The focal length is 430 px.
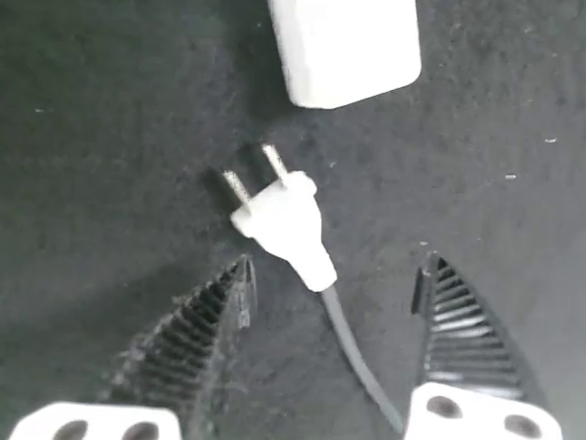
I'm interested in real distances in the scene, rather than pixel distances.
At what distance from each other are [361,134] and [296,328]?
0.074 meters

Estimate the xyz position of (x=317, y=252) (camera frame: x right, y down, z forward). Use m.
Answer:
(0.008, 0.010, 0.138)

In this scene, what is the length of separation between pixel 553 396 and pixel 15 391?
11.62 inches

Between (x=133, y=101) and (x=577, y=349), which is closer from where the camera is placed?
(x=133, y=101)

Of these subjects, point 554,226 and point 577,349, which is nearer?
point 554,226

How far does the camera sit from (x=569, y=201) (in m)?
0.211

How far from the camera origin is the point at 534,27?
0.527 feet

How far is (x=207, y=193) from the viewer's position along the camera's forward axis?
12.7cm

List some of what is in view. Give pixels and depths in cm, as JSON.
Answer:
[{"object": "white two-prong plug", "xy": [275, 215], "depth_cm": 12.5}, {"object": "white outlet socket block", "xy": [341, 42], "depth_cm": 10.6}]

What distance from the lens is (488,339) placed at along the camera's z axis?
99 mm

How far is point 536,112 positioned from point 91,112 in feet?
0.545

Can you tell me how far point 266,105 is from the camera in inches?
4.97

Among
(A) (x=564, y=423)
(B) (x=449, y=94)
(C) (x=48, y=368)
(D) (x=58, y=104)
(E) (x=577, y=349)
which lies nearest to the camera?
(D) (x=58, y=104)

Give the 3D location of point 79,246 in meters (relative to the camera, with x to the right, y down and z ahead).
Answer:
(-0.057, 0.007, 0.116)

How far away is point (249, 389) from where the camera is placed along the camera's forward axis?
6.36 inches

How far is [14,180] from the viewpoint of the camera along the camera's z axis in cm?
10.4

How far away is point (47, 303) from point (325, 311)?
0.303ft

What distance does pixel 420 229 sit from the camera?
172 mm
